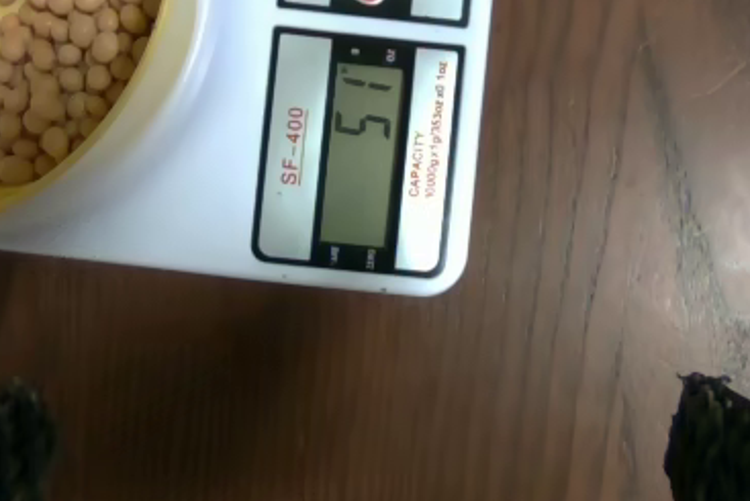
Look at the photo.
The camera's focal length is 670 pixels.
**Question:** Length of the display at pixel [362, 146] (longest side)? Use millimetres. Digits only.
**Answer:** 54

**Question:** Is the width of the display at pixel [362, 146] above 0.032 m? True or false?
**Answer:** False

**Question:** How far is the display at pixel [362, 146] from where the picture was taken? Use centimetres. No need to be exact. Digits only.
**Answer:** 20

